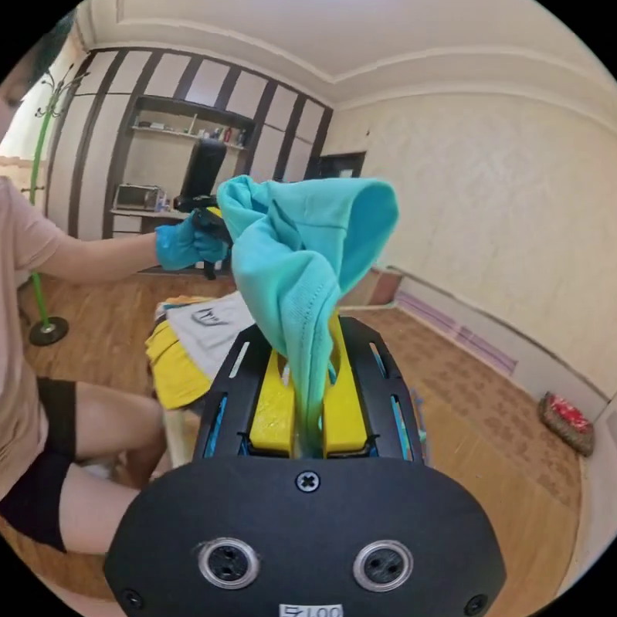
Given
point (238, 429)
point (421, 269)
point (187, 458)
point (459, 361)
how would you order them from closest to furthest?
point (238, 429), point (187, 458), point (459, 361), point (421, 269)

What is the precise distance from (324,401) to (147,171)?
3.59m

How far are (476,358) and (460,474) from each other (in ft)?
4.10

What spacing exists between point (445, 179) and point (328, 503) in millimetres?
2357

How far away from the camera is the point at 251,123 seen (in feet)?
7.79

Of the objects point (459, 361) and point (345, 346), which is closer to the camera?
point (345, 346)

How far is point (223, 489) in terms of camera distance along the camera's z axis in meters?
0.04

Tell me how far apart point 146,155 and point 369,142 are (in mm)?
3013

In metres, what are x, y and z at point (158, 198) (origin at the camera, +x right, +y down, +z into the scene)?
(-1.947, -1.447, 2.209)

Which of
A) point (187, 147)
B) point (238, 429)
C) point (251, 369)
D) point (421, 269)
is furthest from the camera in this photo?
point (187, 147)

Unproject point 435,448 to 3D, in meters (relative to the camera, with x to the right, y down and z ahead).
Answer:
(0.422, 0.457, 0.552)

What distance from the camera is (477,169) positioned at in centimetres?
131.7

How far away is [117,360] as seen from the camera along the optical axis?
107.9 cm

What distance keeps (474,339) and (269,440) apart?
1949 mm

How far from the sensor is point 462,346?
1.49 meters

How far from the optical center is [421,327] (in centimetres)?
168.7

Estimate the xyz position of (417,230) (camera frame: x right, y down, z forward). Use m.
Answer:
(1.051, -0.752, 1.865)

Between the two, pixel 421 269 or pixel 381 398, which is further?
pixel 421 269

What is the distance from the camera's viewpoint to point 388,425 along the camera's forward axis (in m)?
0.06

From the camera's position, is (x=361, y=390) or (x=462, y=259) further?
(x=462, y=259)

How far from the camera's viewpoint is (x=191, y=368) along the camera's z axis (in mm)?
562

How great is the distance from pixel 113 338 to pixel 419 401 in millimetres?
1974

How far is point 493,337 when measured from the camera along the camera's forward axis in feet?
4.37
